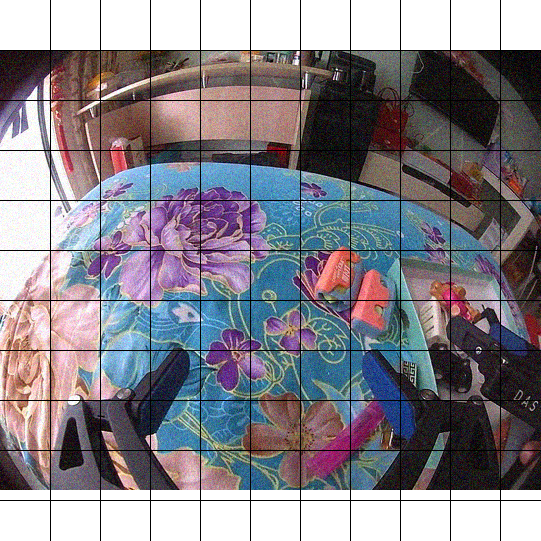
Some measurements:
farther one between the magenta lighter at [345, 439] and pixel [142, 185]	pixel [142, 185]
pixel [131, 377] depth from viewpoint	12.7 cm
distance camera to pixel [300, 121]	66.4 cm
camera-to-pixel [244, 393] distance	13.7 cm
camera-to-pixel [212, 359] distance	14.8 cm
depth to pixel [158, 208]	25.1 cm
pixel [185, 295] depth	18.0 cm
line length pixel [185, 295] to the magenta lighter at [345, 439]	18.1 cm
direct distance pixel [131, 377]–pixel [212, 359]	7.2 cm
